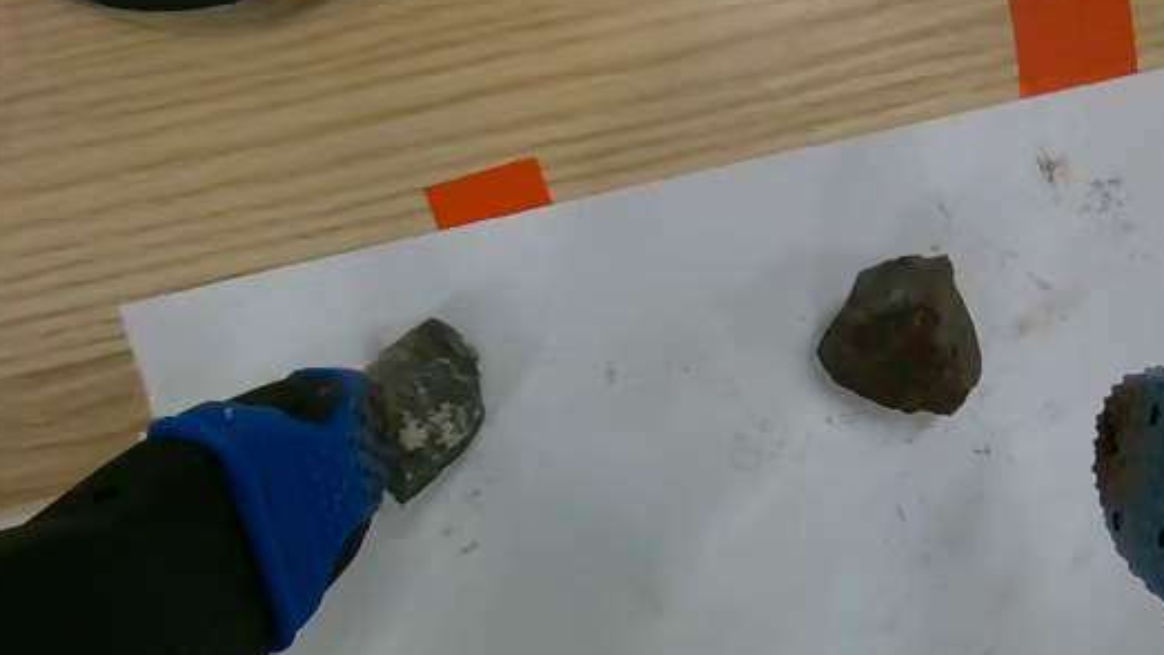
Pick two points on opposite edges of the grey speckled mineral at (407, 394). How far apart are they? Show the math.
Real span ≈ 2.0 cm
Endpoints: (376, 360), (461, 454)
Span in the image = √((461 − 376)² + (454 − 360)²) = 127 px
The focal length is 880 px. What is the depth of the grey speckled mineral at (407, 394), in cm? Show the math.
Distance = focal length × real span ÷ span in the image = 880 × 2.0 ÷ 127 = 13.9 cm
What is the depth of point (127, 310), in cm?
15.1
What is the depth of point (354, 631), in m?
0.161
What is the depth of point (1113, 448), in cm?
10.2
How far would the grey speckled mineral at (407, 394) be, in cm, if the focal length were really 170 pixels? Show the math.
Distance = focal length × real span ÷ span in the image = 170 × 2.0 ÷ 127 = 2.7 cm
